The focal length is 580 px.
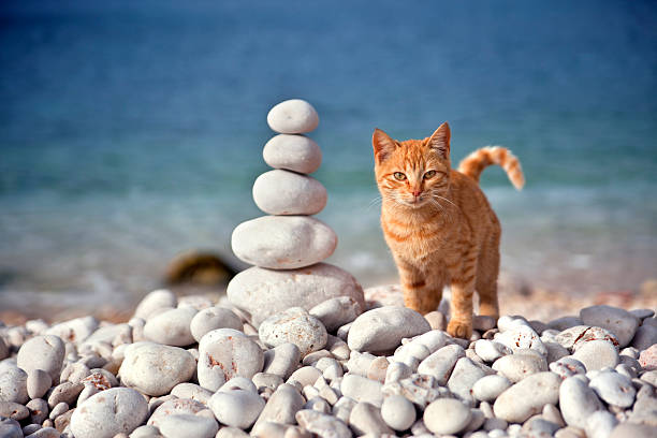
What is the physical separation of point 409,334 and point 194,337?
137 centimetres

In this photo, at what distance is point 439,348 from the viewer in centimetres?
308

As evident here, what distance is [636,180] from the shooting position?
33.5 feet

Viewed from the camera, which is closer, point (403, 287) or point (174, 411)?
point (174, 411)

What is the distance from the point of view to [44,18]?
1549cm

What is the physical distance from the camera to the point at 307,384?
295 centimetres

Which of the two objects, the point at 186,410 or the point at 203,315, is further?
the point at 203,315

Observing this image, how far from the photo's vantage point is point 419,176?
326 centimetres

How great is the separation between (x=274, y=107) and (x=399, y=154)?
112 centimetres

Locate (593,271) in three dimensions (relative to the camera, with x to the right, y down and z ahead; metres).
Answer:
(3.26, 0.64, 7.14)

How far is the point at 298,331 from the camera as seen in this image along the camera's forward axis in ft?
10.8

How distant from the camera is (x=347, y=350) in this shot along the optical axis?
130 inches

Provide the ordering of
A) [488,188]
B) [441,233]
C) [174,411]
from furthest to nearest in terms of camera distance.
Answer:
[488,188] → [441,233] → [174,411]

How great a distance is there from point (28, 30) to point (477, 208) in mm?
15171

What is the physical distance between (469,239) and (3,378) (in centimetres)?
284

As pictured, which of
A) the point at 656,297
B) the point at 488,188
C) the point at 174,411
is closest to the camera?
the point at 174,411

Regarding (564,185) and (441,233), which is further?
(564,185)

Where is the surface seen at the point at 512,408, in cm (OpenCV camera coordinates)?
(80, 82, 250)

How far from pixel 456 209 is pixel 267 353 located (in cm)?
141

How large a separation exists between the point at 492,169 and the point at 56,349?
8753 mm

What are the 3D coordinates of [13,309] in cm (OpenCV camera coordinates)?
(-354, 102, 652)

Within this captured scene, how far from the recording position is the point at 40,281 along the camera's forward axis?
7.27 meters

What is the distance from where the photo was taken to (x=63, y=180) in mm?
10891
